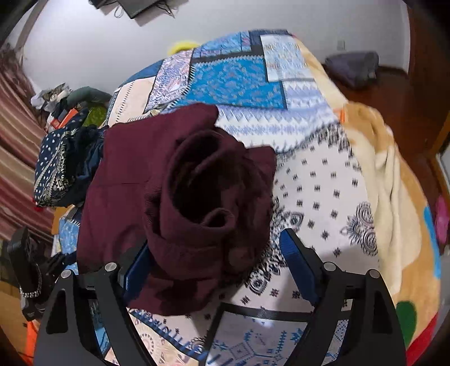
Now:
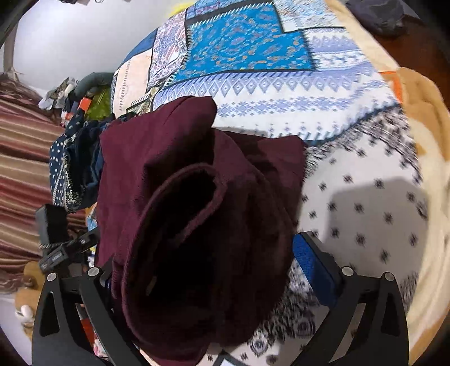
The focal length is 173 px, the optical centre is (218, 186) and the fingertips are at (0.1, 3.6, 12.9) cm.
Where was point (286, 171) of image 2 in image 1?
[263, 164]
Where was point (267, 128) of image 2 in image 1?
[249, 143]
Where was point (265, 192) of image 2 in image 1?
[252, 165]
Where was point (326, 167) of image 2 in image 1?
[289, 162]
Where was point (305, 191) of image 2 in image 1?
[275, 178]
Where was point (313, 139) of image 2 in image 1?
[281, 150]
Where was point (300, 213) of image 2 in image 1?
[273, 190]
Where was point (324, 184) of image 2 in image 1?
[289, 168]
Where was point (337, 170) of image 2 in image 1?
[297, 161]
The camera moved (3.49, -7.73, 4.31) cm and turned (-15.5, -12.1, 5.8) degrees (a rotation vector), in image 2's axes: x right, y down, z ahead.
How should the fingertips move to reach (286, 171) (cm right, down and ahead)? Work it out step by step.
In image 1: (263, 164)
Lens distortion: small
With the camera's turn undone = (263, 164) rotated by (15.5, 12.1, -5.8) degrees = (305, 102)
Parallax in y = 102 - 171 = -69 px
Pixels from centre = 102 - 186 = -84 px
Depth = (focal length * move down - pixels from centre * move ahead) / parallax = (173 * (-7.73) - (-84) * 4.31) / (-69) = (-1337.29 - (-362.04)) / (-69) = -975.25 / (-69) = 14.1 cm
Right of the camera: about 5.8 cm
Down from the camera: about -1.3 cm
Offset = (right, down, depth) - fingertips = (5.8, -1.3, 14.1) - (0.1, 3.6, 12.9) = (5.7, -4.9, 1.2) cm
Would closing now pinch that exact spot? no
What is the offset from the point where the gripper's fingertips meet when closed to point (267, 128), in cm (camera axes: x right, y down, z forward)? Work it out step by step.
In image 1: (249, 143)
Lens distortion: small
With the camera's turn undone = (249, 143) rotated by (15.5, 12.1, -5.8) degrees = (287, 77)
Parallax in y = 77 - 128 = -51 px
Pixels from centre = 77 - 186 = -109 px
Depth = (focal length * move down - pixels from centre * move ahead) / parallax = (173 * (-7.73) - (-109) * 4.31) / (-51) = (-1337.29 - (-469.79)) / (-51) = -867.5 / (-51) = 17.0 cm
Right of the camera: about 5.1 cm
Down from the camera: about -6.1 cm
Offset = (right, down, depth) - fingertips = (5.1, -6.1, 17.0) - (0.1, 3.6, 12.9) = (5.0, -9.7, 4.1) cm
Would closing now pinch that exact spot? no
